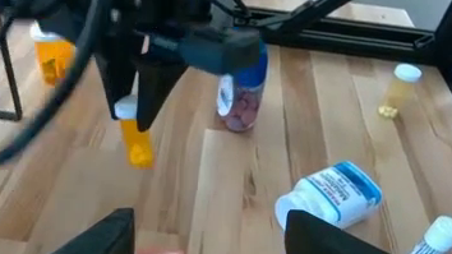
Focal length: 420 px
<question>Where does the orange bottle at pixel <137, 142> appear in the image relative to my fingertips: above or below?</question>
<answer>In the image, the orange bottle at pixel <137, 142> is above the fingertips.</answer>
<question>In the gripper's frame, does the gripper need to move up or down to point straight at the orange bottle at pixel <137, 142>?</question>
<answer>Go down.</answer>
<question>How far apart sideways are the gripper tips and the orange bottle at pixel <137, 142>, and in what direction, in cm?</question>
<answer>About 4.8 centimetres left.</answer>
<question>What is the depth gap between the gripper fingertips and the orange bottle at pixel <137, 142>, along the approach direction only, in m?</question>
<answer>About 0.247 metres along the axis.</answer>
